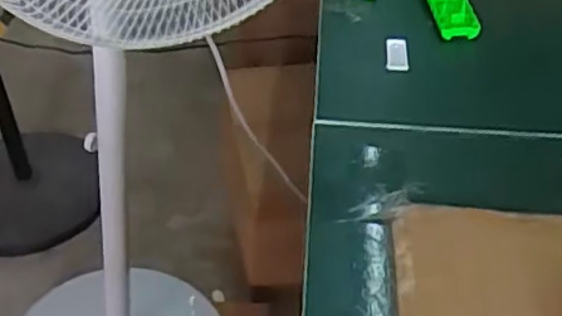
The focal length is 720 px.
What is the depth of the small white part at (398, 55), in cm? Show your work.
Endpoints: (397, 38), (397, 71)
True size ≈ 3.5 cm
Apparent size = 71 - 38 = 33 px
Distance from the camera = focal length · true size / apparent size = 720 · 3.5 / 33 = 76.4 cm
